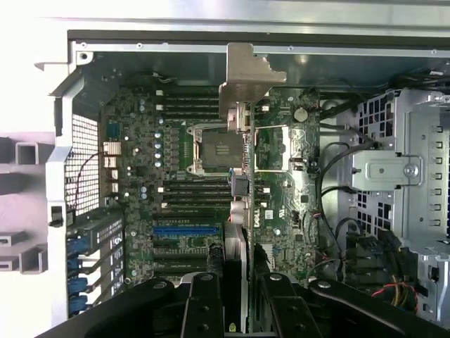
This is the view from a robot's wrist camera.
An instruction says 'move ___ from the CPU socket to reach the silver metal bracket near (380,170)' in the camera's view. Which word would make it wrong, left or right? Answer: Left.
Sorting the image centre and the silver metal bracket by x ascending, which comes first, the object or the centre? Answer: The centre.
